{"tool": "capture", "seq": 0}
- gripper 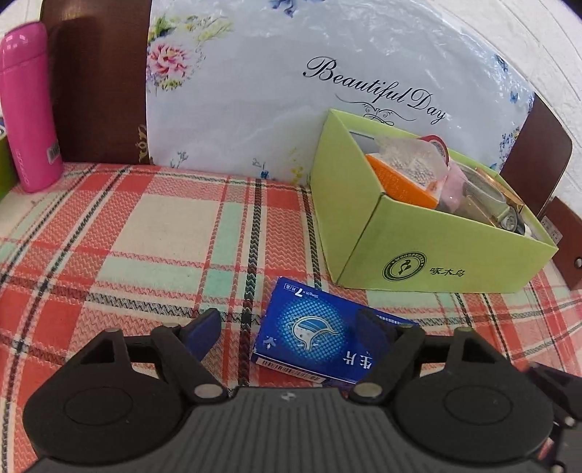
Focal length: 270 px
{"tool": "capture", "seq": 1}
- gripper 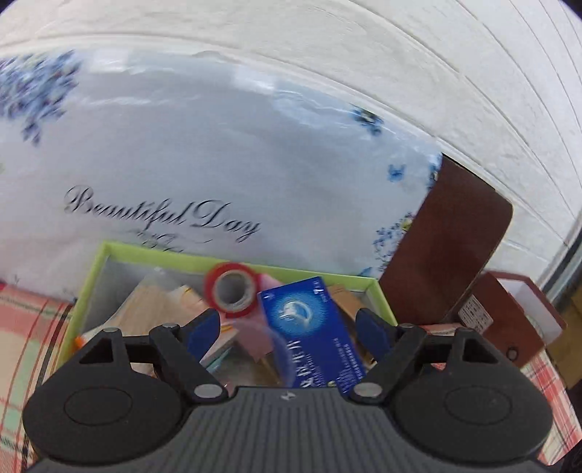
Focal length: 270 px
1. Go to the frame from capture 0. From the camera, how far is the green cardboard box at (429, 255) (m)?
0.183 m
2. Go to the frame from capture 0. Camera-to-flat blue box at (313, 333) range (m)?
0.153 m
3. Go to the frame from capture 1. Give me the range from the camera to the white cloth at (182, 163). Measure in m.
0.180 m
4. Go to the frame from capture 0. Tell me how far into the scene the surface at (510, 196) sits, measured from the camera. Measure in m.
0.249 m
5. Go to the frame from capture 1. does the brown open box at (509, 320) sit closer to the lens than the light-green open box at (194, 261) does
Nope
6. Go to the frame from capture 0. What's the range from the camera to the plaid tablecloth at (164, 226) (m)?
0.209 m
